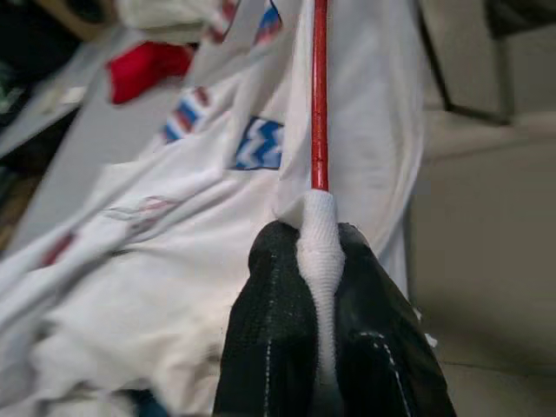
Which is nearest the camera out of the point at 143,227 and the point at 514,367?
point at 143,227
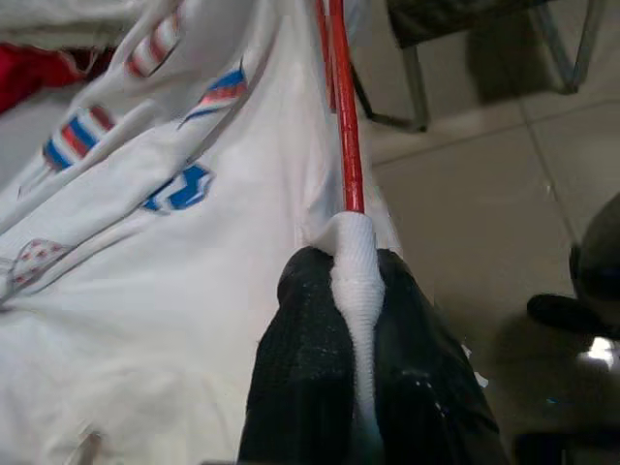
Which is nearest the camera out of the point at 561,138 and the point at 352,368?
point at 352,368
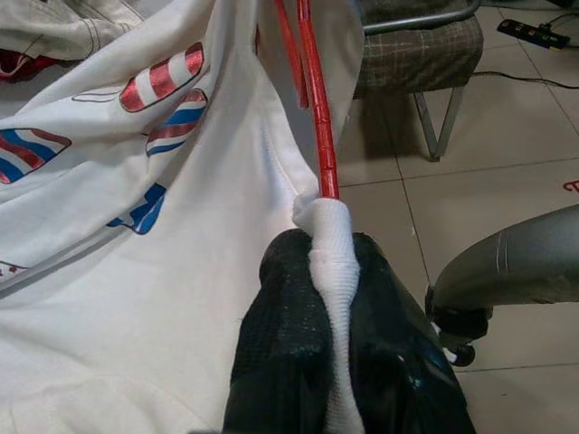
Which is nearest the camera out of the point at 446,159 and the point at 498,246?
point at 498,246
